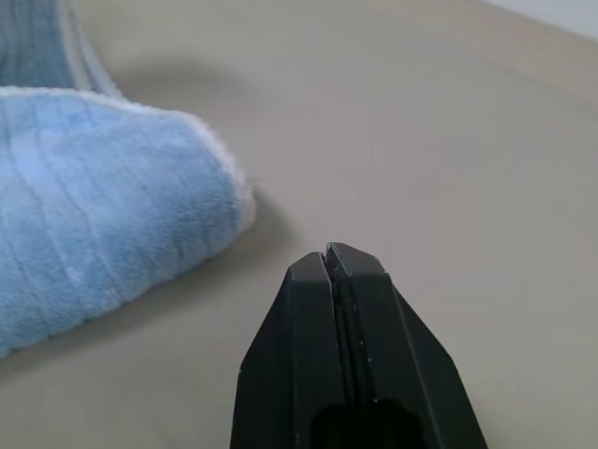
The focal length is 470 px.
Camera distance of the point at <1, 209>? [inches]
Roughly 5.8 in.
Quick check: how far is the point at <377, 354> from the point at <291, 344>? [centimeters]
Roughly 1.2 cm.
